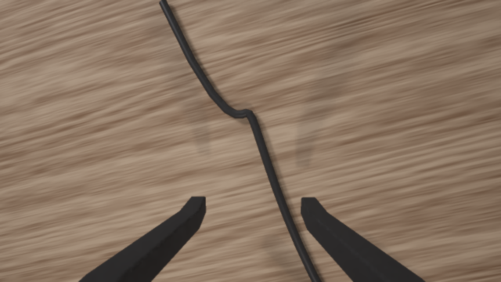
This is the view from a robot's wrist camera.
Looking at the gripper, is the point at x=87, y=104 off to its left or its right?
left

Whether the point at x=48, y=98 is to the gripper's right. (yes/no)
no

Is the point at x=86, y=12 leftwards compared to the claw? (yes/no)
yes

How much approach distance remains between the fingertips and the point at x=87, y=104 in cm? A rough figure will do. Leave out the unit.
6

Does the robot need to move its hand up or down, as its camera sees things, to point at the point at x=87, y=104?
up

